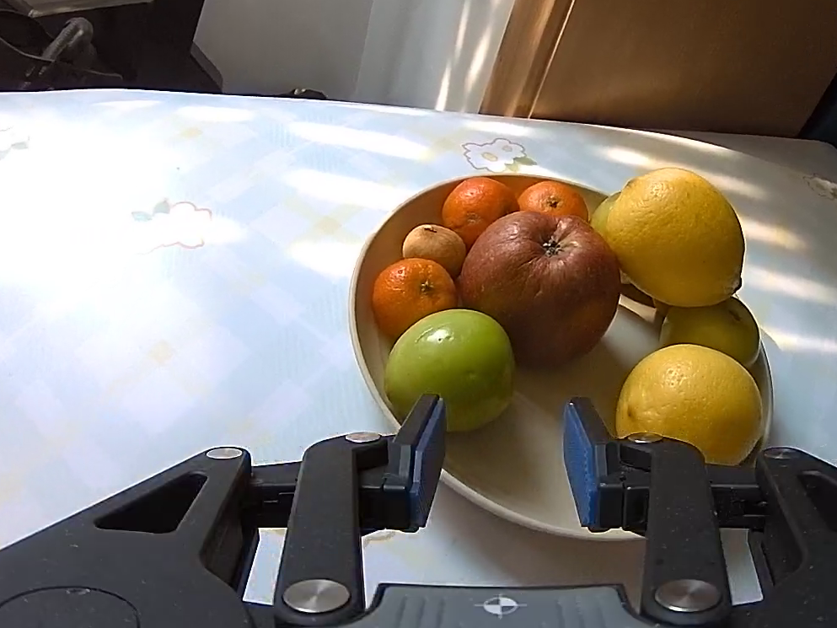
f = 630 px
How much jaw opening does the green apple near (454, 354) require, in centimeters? approximately 4.6 centimeters
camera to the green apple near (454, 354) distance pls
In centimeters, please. approximately 21.9 centimeters
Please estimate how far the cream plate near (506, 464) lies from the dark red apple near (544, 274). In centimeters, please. approximately 7.6 centimeters
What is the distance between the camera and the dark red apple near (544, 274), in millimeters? approximately 243 millimeters
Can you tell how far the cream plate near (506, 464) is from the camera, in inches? approximately 9.4 inches
